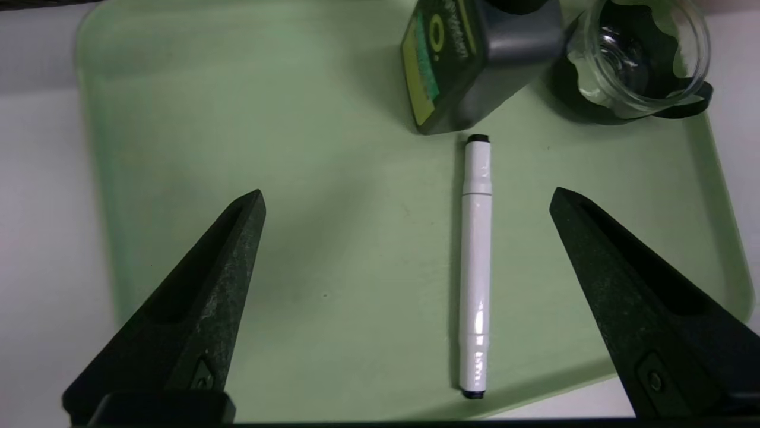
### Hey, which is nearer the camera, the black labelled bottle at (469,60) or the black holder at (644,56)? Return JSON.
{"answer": "black labelled bottle"}

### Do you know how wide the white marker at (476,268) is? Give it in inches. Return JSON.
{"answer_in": 0.7}

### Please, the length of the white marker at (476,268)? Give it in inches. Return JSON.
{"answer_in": 5.9}

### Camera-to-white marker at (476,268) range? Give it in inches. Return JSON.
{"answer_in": 8.6}

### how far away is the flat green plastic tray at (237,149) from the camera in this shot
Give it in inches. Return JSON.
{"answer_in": 8.6}

